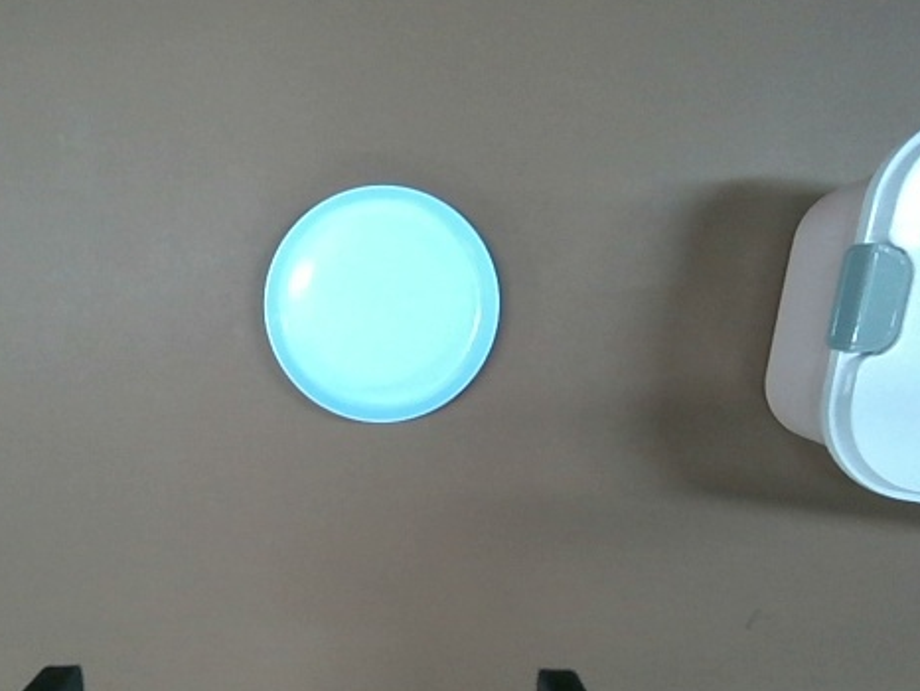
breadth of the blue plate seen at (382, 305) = 19 cm.
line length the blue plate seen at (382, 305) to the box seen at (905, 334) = 35 cm.
